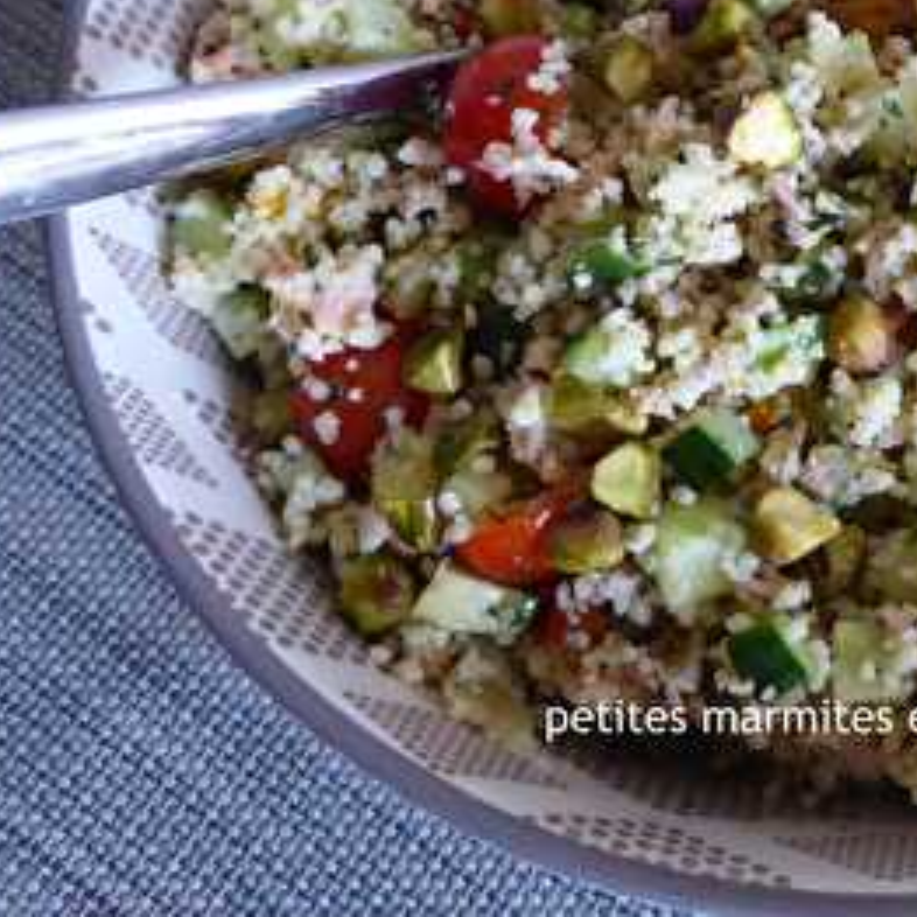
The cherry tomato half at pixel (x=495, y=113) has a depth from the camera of 417 millimetres.
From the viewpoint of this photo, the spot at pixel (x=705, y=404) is 403 millimetres away.
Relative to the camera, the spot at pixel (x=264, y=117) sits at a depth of 411 millimetres.
